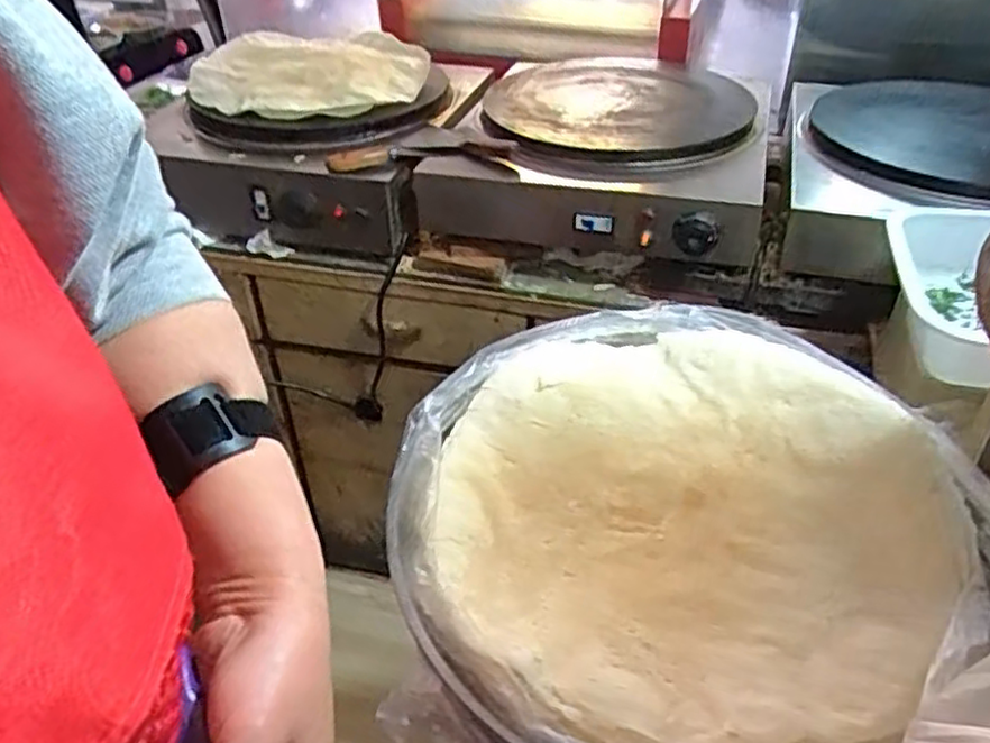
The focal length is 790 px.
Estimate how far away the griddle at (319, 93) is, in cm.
121.8
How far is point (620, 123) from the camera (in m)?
1.125
